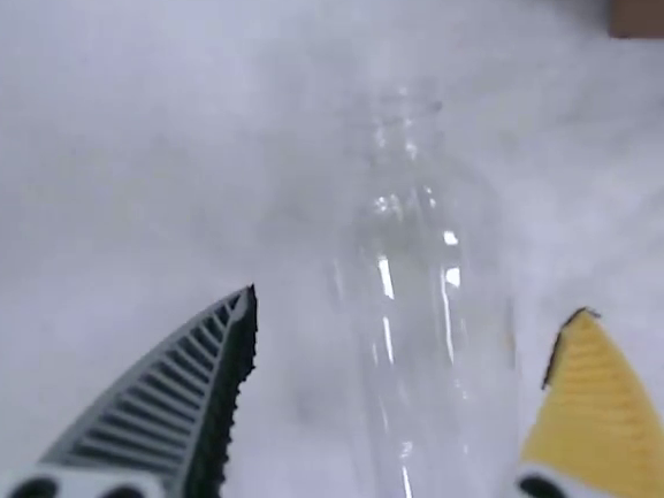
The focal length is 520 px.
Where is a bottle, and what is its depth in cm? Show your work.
Location: (418, 274)
Edge pixels: (340, 304), (503, 284)
Apparent size = sqrt((503 - 340)^2 + (304 - 284)^2) = 164 px
True size ≈ 4.4 cm
Depth = focal length * true size / apparent size = 520 * 4.4 / 164 = 14.0 cm
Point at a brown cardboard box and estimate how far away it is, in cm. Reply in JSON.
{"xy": [638, 9], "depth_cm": 11.0}
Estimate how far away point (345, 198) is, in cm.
13.4
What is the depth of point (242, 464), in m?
0.159
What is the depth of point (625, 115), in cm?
12.7
